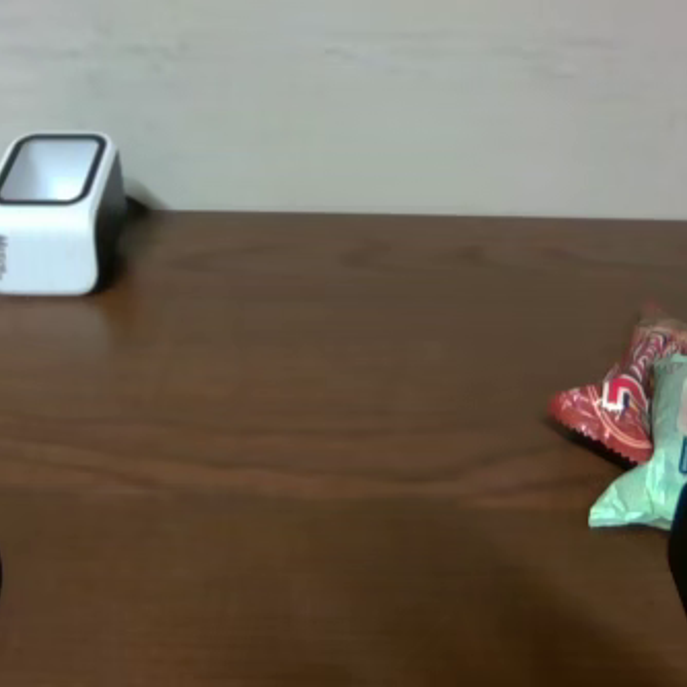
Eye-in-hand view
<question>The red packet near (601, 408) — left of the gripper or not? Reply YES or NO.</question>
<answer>NO.</answer>
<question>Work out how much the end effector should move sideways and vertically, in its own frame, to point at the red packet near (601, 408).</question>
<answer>Right 13.6cm; down 10.4cm.</answer>
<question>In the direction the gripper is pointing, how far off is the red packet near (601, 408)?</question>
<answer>20.4cm.</answer>
